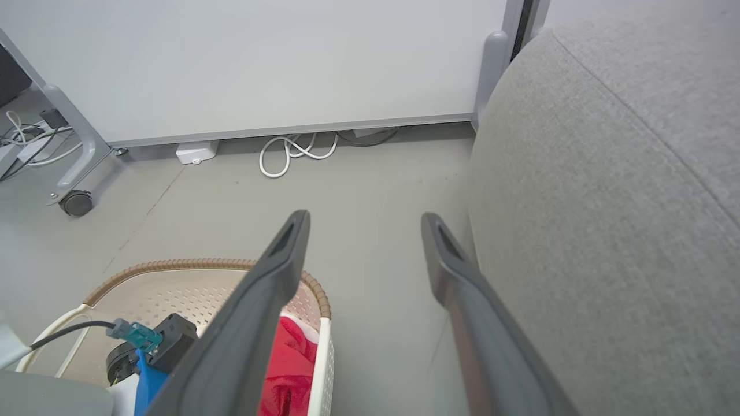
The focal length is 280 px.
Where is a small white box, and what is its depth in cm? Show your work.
Position in the image: (196, 151)
Edge pixels: (176, 154), (216, 151)
Span in pixels = sqrt((216 - 176)^2 + (154 - 151)^2) = 40 px
Actual span ≈ 10.0 cm
Depth = focal length * actual span / span in pixels = 280 * 10.0 / 40 = 70.0 cm
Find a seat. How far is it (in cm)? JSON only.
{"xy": [607, 203], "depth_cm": 14.0}
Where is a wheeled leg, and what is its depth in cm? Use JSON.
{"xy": [76, 203], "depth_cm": 62.9}
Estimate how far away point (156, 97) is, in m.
0.614
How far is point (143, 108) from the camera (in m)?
0.635
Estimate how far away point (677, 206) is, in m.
0.111
